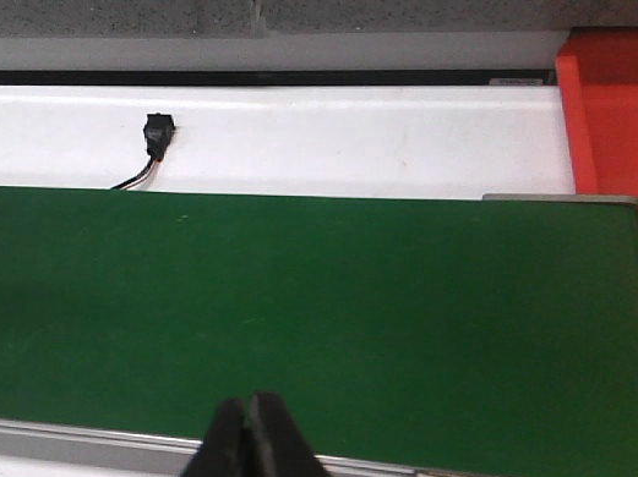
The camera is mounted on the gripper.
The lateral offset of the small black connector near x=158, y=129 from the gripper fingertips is 0.073 m to the left.
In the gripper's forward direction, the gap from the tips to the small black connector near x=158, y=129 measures 0.390 m.
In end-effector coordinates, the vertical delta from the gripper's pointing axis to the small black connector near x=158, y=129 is 0.015 m up.
